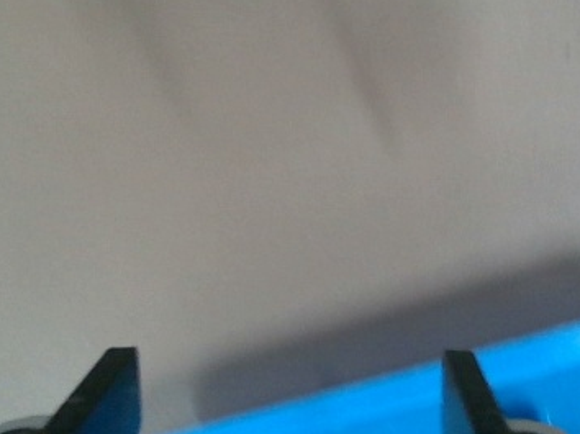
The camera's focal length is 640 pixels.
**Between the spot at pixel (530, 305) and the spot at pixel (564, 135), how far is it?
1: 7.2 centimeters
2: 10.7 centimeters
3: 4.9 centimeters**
1: 7.2 centimeters

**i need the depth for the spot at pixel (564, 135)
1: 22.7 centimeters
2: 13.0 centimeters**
1: 22.7 centimeters

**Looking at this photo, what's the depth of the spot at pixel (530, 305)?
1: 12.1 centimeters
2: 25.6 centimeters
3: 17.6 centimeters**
2: 25.6 centimeters

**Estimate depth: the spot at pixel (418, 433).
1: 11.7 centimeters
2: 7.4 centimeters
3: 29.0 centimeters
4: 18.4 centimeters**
3: 29.0 centimeters

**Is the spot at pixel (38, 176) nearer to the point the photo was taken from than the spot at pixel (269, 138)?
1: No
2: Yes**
1: No

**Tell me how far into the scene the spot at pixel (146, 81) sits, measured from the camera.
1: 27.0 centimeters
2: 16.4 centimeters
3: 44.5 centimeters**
1: 27.0 centimeters

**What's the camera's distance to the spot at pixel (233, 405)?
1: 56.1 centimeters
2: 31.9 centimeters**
2: 31.9 centimeters

